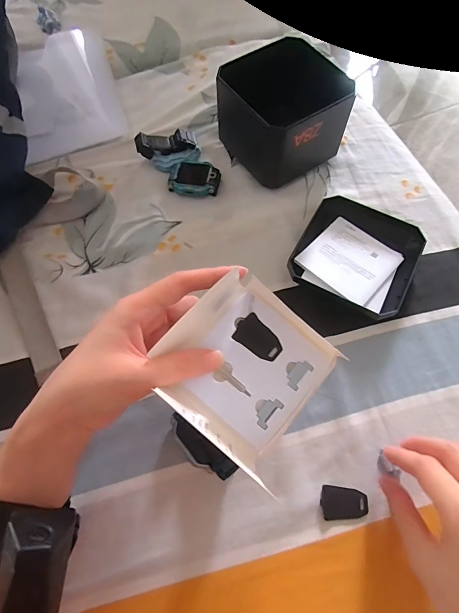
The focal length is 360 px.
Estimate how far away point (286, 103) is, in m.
0.33
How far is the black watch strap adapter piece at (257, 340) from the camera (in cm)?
24.6
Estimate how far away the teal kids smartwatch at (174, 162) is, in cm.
39.3
